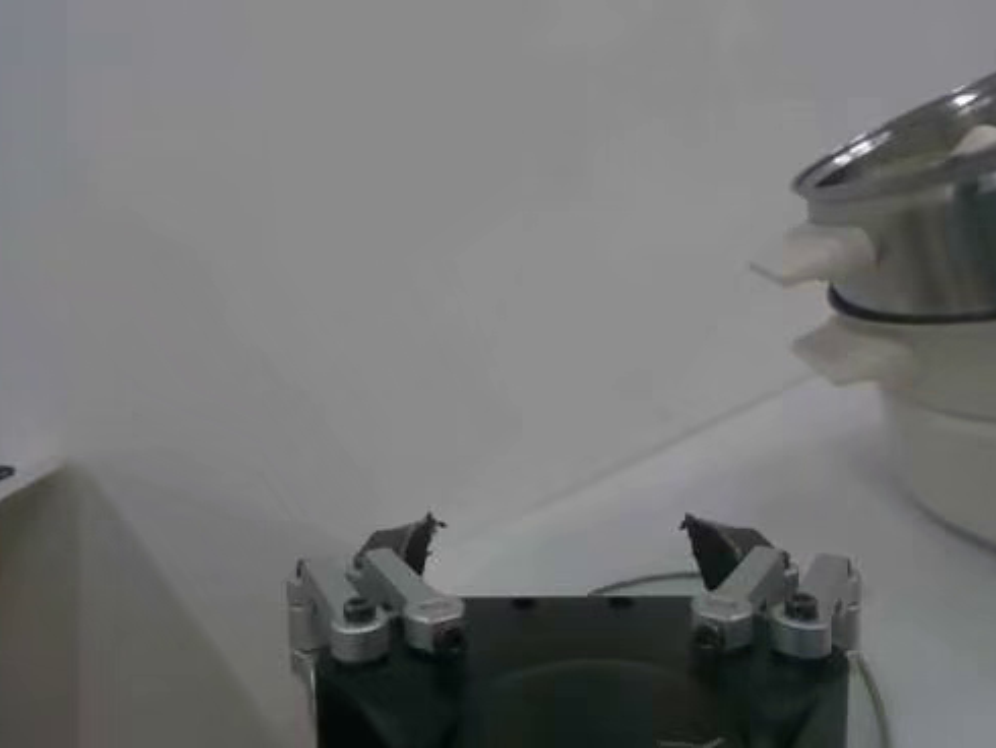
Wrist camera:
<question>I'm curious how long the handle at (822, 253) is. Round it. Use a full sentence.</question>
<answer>Judging from the image, the handle at (822, 253) is about 0.06 m long.</answer>
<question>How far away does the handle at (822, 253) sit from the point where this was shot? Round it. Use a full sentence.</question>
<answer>The distance from the camera to the handle at (822, 253) is 0.33 m.</answer>
